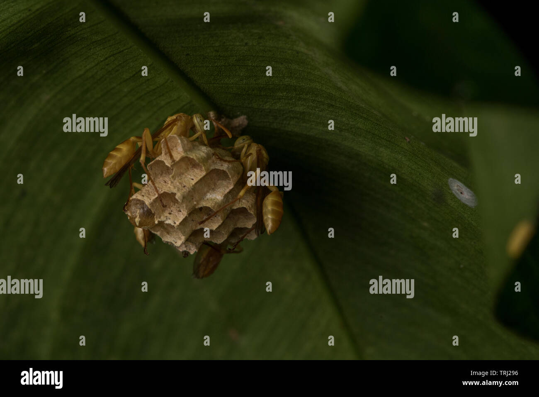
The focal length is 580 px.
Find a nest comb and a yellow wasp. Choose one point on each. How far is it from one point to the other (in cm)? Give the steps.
Nest comb: at (193, 197), depth ≈ 8.0 cm
Yellow wasp: at (147, 147), depth ≈ 8.1 cm
Gap in the image plane ≈ 1.0 cm
Depth gap = 8.1 - 8.0 = 0.1 cm
Distance = sqrt(gap in the image plane^2 + depth gap^2) = sqrt(1.0^2 + 0.1^2) = 1.0 cm
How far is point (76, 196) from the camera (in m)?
0.105
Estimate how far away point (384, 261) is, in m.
0.101
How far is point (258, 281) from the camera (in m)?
0.118
